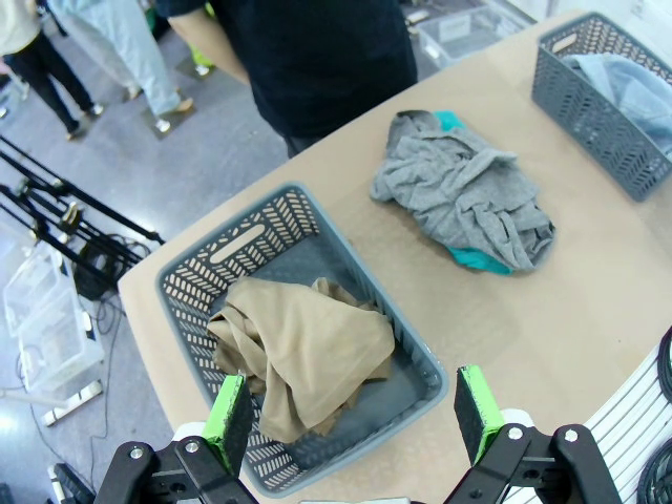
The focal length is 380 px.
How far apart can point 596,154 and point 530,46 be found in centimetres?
29.1

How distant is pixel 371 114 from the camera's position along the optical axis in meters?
0.623

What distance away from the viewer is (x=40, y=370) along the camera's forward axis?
1506 mm

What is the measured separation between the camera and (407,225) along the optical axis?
536 mm

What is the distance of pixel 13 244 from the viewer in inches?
78.74

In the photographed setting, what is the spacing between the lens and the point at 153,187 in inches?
71.59

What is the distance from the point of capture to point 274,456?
0.405 metres

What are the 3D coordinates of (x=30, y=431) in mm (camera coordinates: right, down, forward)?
(-1665, 967, 1429)

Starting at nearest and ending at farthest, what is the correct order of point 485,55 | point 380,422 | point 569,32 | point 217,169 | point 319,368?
point 319,368 → point 380,422 → point 569,32 → point 485,55 → point 217,169

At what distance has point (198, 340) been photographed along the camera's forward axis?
1.445 feet

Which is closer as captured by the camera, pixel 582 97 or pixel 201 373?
pixel 201 373

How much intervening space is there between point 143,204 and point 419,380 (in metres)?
1.782

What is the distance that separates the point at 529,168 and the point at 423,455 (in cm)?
44.2

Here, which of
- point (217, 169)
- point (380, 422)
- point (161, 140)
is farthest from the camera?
point (161, 140)

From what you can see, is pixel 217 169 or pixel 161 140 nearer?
pixel 217 169

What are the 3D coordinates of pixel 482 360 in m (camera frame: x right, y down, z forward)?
(0.187, 0.135, 0.447)

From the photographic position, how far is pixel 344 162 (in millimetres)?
596

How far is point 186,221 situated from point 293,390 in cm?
149.5

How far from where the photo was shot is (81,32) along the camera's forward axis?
1.596m

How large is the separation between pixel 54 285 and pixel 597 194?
2.261m

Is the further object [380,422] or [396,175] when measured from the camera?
[396,175]

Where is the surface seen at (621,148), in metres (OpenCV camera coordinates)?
(0.428, -0.158, 0.441)

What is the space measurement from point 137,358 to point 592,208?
1718 mm
